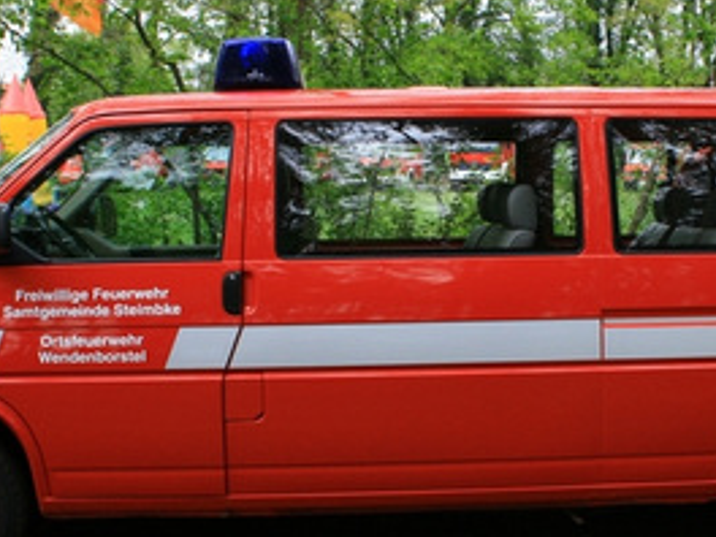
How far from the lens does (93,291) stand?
5.82 meters

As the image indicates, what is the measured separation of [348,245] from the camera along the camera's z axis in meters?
5.88

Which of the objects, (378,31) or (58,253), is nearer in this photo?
(58,253)

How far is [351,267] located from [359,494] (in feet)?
3.27

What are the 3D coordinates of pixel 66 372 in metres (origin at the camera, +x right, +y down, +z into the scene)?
(-1.24, 0.45, 5.84)

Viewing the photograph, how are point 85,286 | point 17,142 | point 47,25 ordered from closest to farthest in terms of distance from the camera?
point 85,286, point 47,25, point 17,142

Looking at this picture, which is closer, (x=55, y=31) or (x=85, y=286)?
(x=85, y=286)

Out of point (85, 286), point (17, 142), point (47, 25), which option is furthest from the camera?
point (17, 142)

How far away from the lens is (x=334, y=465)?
5.86 m

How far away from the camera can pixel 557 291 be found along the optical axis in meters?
5.85

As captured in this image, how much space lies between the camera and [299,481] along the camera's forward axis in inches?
231

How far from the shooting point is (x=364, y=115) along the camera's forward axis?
5.94 metres

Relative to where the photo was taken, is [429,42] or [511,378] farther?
[429,42]

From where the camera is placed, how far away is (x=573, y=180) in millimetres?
5907

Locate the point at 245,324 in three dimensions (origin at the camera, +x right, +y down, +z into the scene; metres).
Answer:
(-0.48, 0.24, 5.81)

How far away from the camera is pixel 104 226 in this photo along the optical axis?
589 centimetres

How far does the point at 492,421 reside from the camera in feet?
19.2

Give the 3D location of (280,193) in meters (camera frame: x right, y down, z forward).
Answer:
(-0.33, -0.32, 5.88)

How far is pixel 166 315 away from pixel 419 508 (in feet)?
4.57

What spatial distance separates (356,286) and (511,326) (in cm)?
69

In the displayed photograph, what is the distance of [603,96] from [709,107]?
1.58ft

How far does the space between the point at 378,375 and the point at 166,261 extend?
3.38 ft

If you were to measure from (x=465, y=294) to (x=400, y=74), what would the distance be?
5.91 metres
